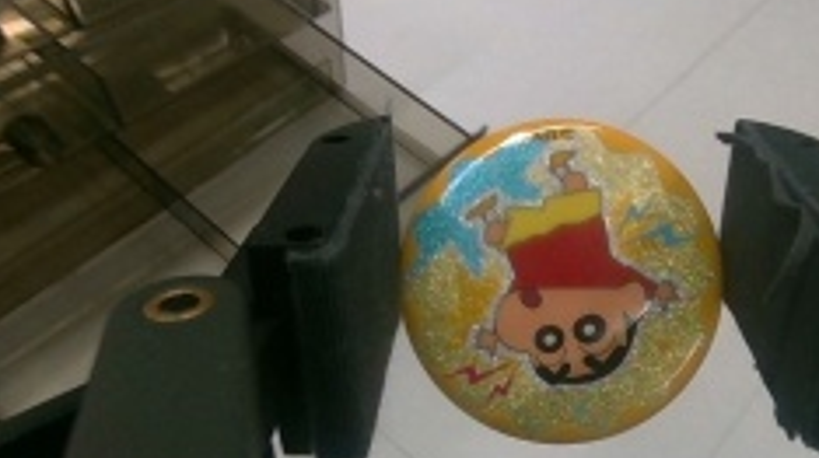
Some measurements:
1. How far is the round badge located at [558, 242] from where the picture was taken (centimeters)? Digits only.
9.4
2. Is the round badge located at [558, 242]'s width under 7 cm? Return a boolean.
True
